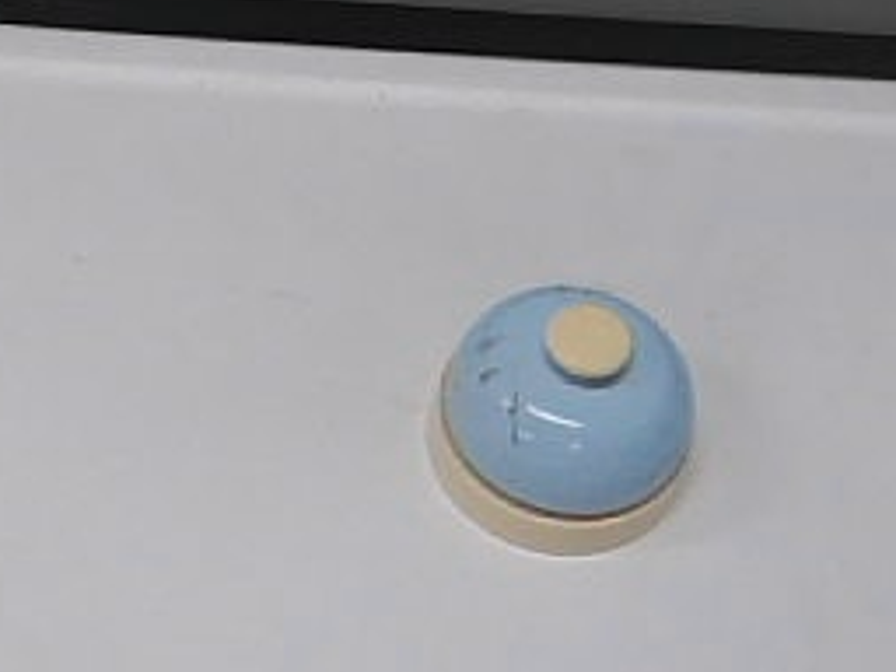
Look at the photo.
Can I get the width of the bell at x=561, y=418? -> Roughly 5.9 cm.
Where along the depth axis is the bell at x=561, y=418, counting from the camera? -> Roughly 38.3 cm.
